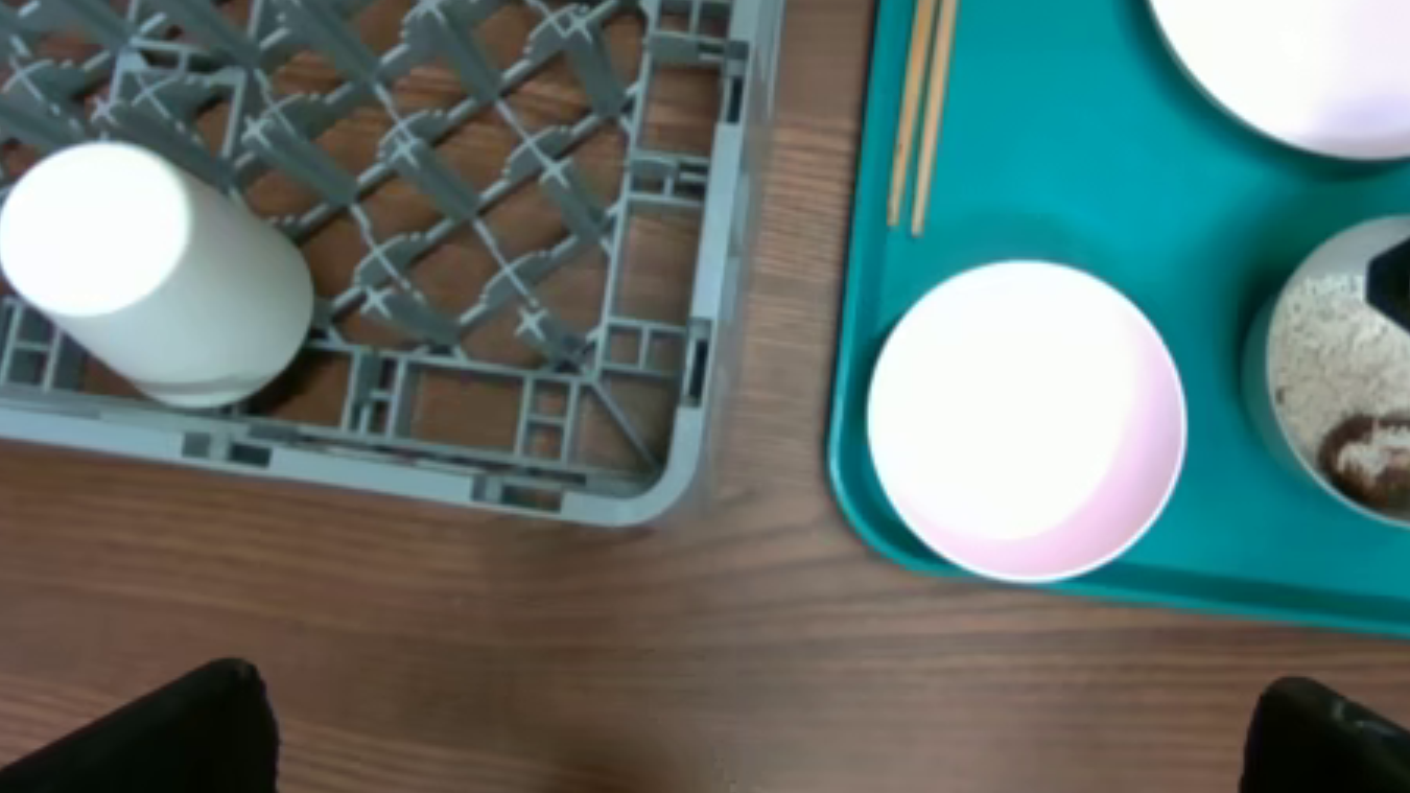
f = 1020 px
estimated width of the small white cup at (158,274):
2.5 inches
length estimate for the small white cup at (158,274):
3.9 inches
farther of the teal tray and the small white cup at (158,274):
the teal tray
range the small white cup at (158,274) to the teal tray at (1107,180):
14.2 inches
